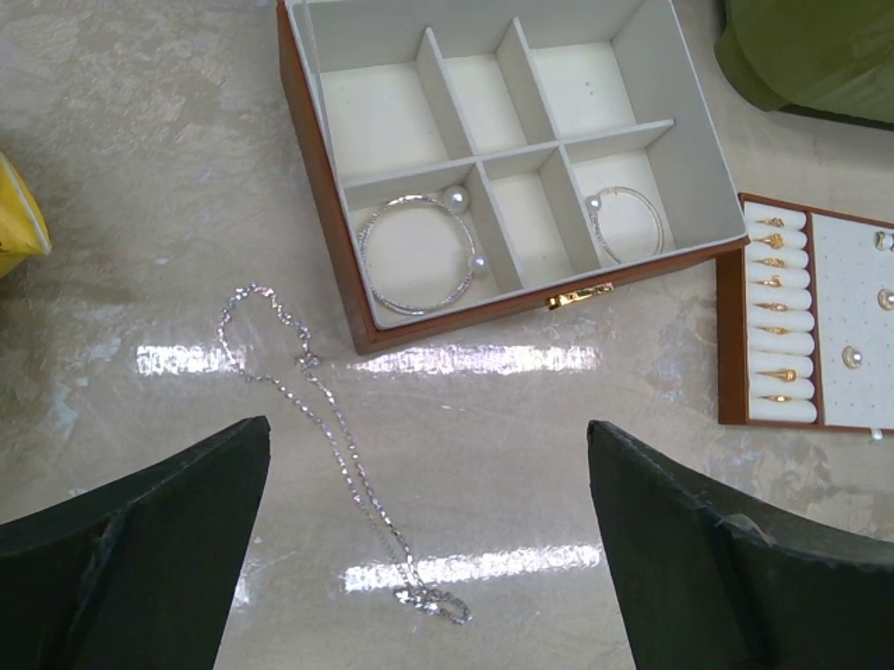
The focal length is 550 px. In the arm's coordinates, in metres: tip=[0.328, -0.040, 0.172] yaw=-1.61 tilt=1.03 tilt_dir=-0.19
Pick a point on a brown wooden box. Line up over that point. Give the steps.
Brown wooden box: at (870, 334)
Where the gripper would land: (367, 430)
Error right in the picture ≈ 0.346 m
Error up in the picture ≈ 0.066 m
Picture right, in the arm's axes = (cos(yaw), sin(yaw)) = (cos(-1.61), sin(-1.61)) = (-0.039, -0.999)
Picture up, in the arm's axes = (-sin(yaw), cos(yaw)) = (0.999, -0.039)
Move = error right * picture right + error up * picture up = 0.346 * (-0.039, -0.999) + 0.066 * (0.999, -0.039) = (0.052, -0.348) m
Goal = tip + move = (0.328, -0.040) + (0.052, -0.348) = (0.380, -0.388) m
Length of the move = sqrt(0.052^2 + (-0.348)^2) = 0.352 m
Lined up to begin with (within 0.02 m)? 0.352 >= 0.02, so no
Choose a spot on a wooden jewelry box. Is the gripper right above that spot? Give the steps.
Wooden jewelry box: at (805, 296)
Where the gripper would land: (367, 430)
Error right in the picture ≈ 0.290 m
Error up in the picture ≈ 0.089 m
Picture right, in the arm's axes = (cos(yaw), sin(yaw)) = (cos(-1.61), sin(-1.61)) = (-0.039, -0.999)
Picture up, in the arm's axes = (-sin(yaw), cos(yaw)) = (0.999, -0.039)
Move = error right * picture right + error up * picture up = 0.290 * (-0.039, -0.999) + 0.089 * (0.999, -0.039) = (0.078, -0.293) m
Goal = tip + move = (0.328, -0.040) + (0.078, -0.293) = (0.406, -0.333) m
Length of the move = sqrt(0.078^2 + (-0.293)^2) = 0.303 m
Lined up (within 0.02 m)? 0.303 >= 0.02, so no
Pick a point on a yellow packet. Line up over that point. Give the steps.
Yellow packet: at (23, 229)
Where the gripper would land: (367, 430)
Error right in the picture ≈ -0.140 m
Error up in the picture ≈ 0.075 m
Picture right, in the arm's axes = (cos(yaw), sin(yaw)) = (cos(-1.61), sin(-1.61)) = (-0.039, -0.999)
Picture up, in the arm's axes = (-sin(yaw), cos(yaw)) = (0.999, -0.039)
Move = error right * picture right + error up * picture up = -0.140 * (-0.039, -0.999) + 0.075 * (0.999, -0.039) = (0.080, 0.137) m
Goal = tip + move = (0.328, -0.040) + (0.080, 0.137) = (0.408, 0.097) m
Length of the move = sqrt(0.080^2 + 0.137^2) = 0.159 m
Lined up to begin with (within 0.02 m)? 0.159 >= 0.02, so no
